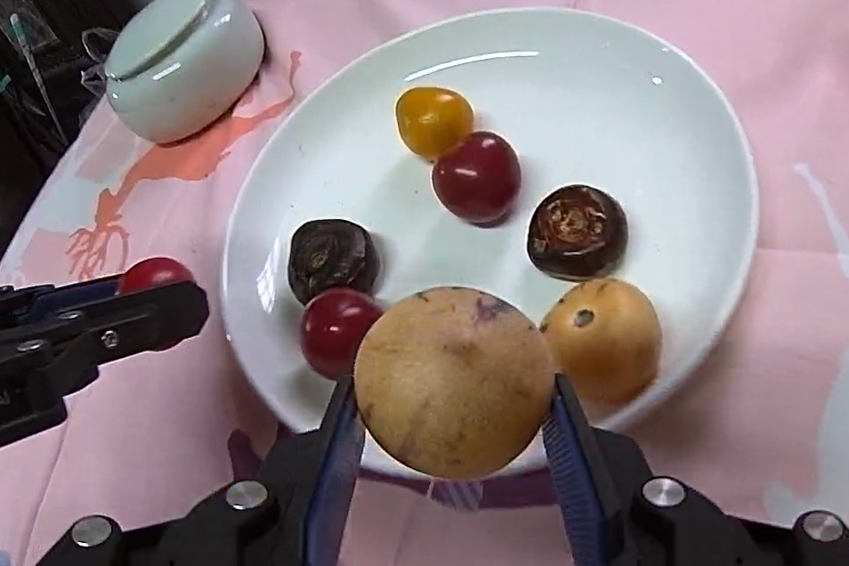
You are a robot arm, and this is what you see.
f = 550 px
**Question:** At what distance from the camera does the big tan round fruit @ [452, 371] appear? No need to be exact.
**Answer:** 101 mm from the camera.

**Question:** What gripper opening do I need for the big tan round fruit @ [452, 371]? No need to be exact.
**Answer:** Around 40 mm across.

